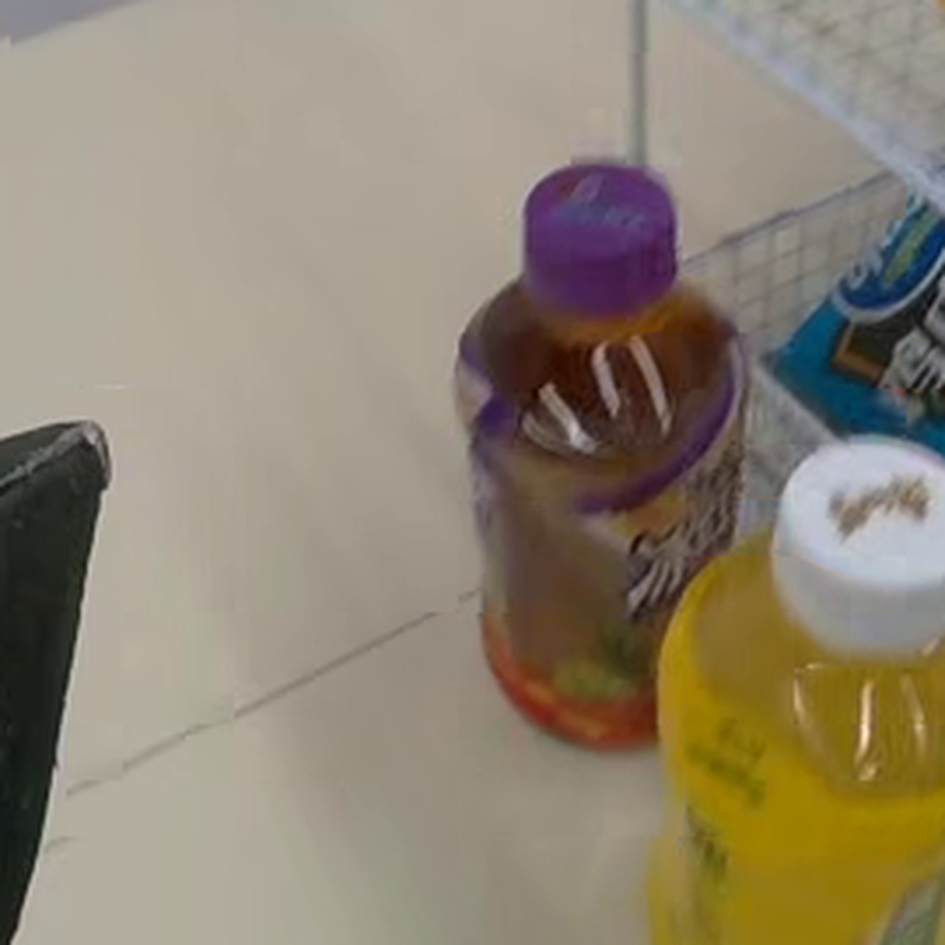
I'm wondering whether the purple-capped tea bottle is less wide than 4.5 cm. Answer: Nope
